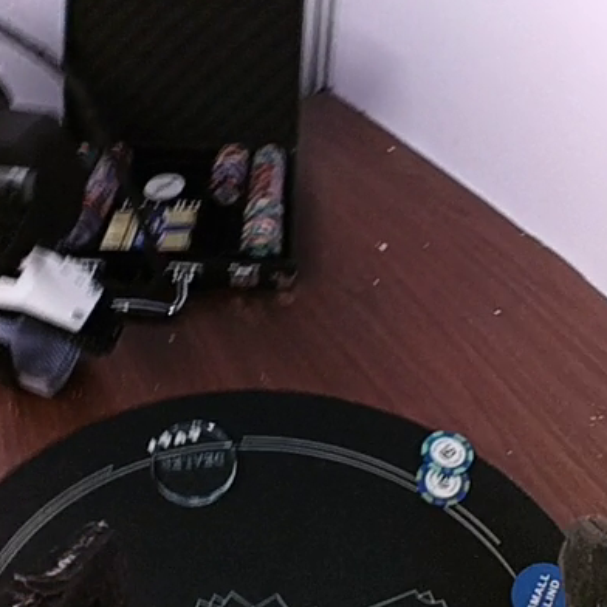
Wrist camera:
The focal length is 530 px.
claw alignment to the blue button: Right: 5.3 in, down: 8.9 in
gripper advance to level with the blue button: 4.9 in
